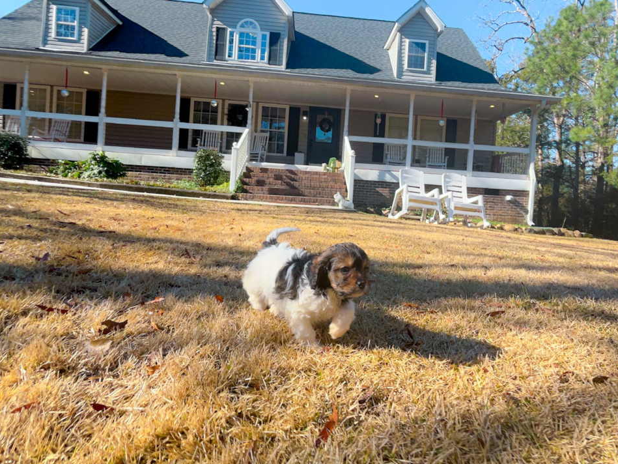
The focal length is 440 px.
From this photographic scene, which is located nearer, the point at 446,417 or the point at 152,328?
the point at 446,417

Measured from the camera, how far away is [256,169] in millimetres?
14712

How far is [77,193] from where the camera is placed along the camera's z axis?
8.69 metres

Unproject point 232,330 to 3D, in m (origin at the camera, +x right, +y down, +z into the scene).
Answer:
(-0.42, 0.54, 2.43)

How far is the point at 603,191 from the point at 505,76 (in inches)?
494

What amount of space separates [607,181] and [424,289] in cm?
2284

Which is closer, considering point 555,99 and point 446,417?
point 446,417

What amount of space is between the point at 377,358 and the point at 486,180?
49.0 ft

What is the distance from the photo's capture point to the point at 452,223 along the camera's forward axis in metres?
13.4

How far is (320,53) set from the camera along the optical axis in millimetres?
18330

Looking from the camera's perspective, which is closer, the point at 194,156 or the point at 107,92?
the point at 194,156

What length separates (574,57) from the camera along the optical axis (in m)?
22.8

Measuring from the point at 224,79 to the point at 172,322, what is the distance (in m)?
14.8

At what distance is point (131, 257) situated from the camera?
12.6 ft

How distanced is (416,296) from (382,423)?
1.91 metres

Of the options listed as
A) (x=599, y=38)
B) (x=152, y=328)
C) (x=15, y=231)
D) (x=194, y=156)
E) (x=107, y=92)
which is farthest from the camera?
(x=599, y=38)

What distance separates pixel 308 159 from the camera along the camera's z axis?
1889 centimetres

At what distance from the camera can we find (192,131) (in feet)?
59.5

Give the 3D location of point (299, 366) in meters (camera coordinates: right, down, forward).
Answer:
(-0.04, 0.62, 2.06)

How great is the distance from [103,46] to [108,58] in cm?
290

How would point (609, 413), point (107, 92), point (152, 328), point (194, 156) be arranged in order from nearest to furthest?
point (609, 413)
point (152, 328)
point (194, 156)
point (107, 92)

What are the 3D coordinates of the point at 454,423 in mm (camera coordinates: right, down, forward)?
(534, 705, 1632)

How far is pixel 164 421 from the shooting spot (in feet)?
4.98
